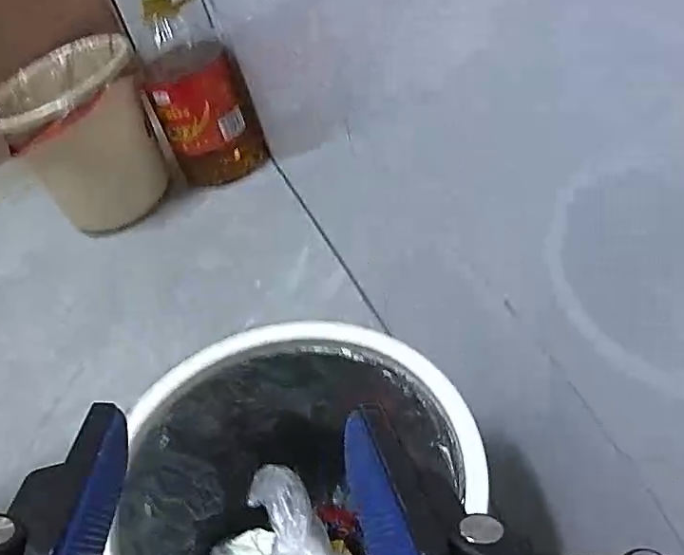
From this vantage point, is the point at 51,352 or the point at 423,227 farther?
the point at 51,352

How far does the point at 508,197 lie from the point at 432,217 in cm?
12.4

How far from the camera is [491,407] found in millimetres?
459

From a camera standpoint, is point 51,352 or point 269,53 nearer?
point 269,53

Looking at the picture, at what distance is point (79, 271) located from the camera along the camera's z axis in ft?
3.049

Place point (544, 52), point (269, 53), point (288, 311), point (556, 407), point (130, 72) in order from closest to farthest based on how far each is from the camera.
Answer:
point (544, 52), point (556, 407), point (269, 53), point (288, 311), point (130, 72)

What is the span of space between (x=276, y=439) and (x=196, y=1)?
69.8 centimetres

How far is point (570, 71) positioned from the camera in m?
0.193

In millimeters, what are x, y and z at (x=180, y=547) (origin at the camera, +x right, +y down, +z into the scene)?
(-114, 205, 395)

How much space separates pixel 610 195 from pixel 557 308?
0.320 ft

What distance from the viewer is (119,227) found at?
3.231 ft

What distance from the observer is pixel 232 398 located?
429 millimetres

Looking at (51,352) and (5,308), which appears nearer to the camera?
(51,352)

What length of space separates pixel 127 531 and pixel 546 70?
35.7 centimetres

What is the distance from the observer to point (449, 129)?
1.036 ft

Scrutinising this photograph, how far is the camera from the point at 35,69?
3.024 ft

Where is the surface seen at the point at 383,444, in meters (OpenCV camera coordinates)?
(0.009, 0.033, 0.114)

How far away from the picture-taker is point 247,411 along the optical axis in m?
0.438

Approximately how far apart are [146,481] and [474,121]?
31.4 cm

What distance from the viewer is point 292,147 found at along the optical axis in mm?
797

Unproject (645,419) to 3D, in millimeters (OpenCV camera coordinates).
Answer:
(144, 65, 242)

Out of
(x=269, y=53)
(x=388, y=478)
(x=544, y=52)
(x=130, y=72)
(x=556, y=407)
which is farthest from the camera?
(x=130, y=72)

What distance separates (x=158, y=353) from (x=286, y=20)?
1.596ft
